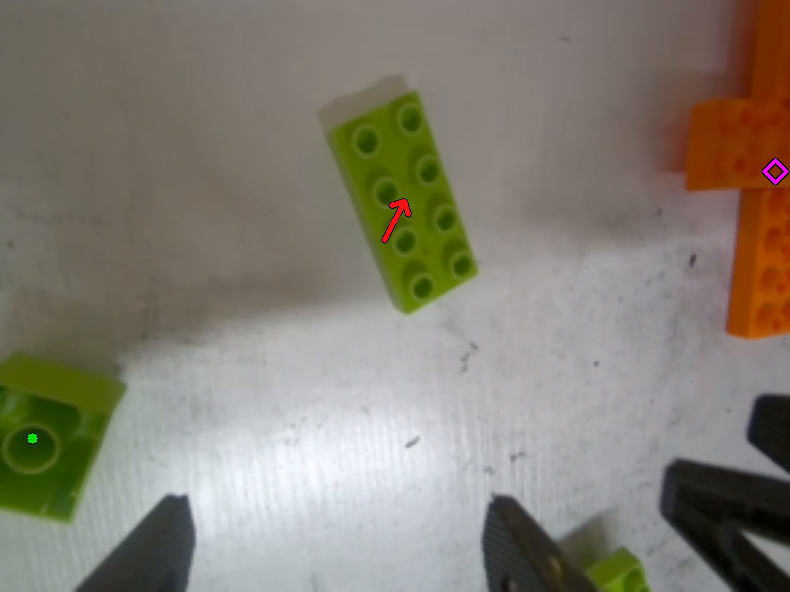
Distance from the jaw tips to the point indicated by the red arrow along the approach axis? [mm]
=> 71
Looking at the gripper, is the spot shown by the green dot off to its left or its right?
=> left
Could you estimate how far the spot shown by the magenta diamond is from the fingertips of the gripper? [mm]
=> 204
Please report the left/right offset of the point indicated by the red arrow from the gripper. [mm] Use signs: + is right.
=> 22
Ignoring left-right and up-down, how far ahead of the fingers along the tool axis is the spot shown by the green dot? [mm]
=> 19
